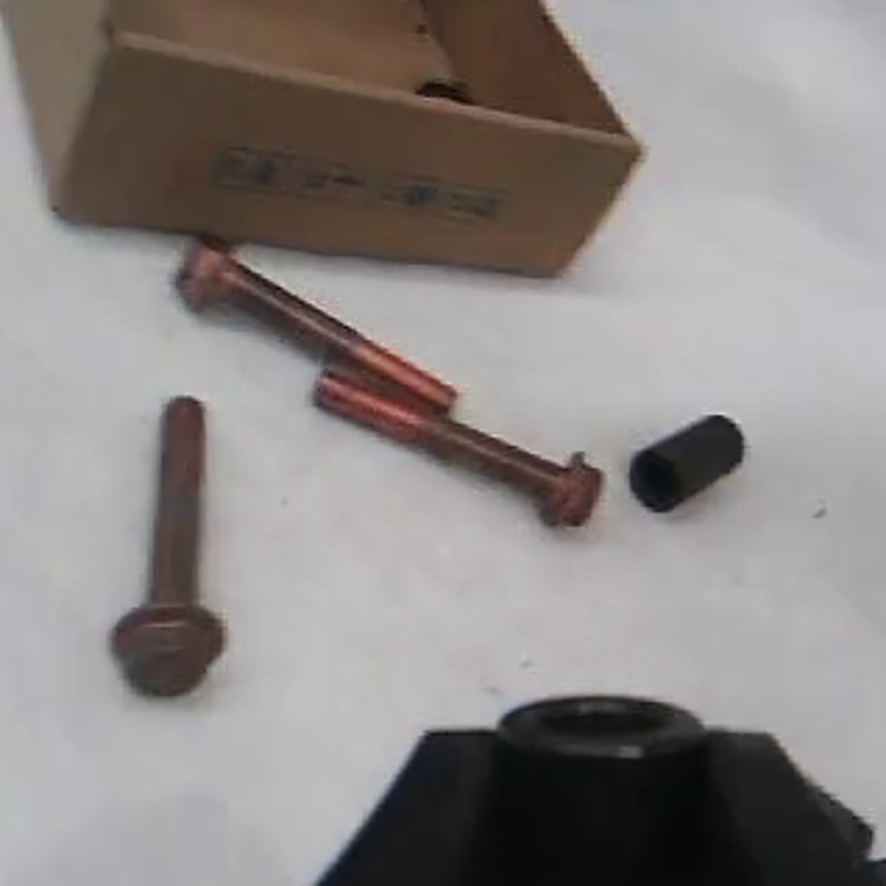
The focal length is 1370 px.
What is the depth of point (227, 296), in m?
0.333
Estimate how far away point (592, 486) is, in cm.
34.0
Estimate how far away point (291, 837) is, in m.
0.252
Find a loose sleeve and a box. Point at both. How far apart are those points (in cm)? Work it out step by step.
Loose sleeve: pixel (686, 463), depth ≈ 36.2 cm
Box: pixel (346, 162), depth ≈ 34.8 cm
Difference in the image plane ≈ 11.6 cm
Depth difference = 36.2 − 34.8 = 1.4 cm
Distance = √(difference in the image plane² + depth difference²) = √(11.6² + 1.4²) = 11.7 cm
